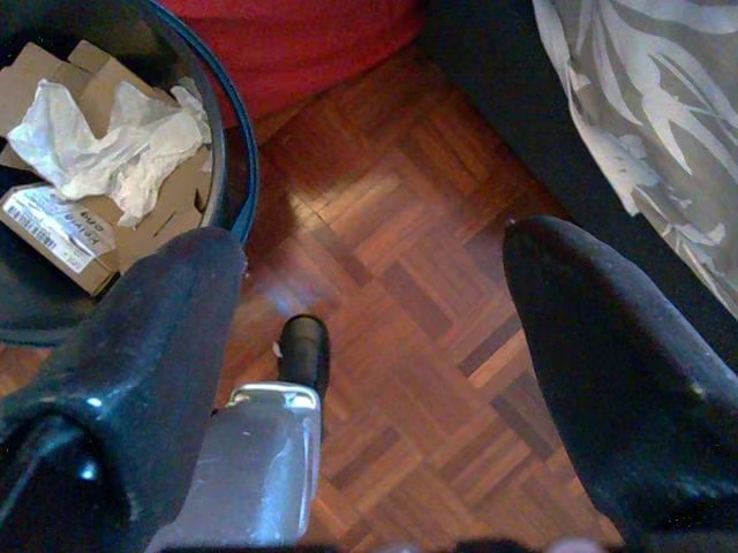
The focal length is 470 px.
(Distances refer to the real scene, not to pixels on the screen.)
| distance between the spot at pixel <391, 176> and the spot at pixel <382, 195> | 0.029 metres |
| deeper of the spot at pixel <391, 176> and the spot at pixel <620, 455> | the spot at pixel <391, 176> |
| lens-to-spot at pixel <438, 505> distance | 0.655 metres |
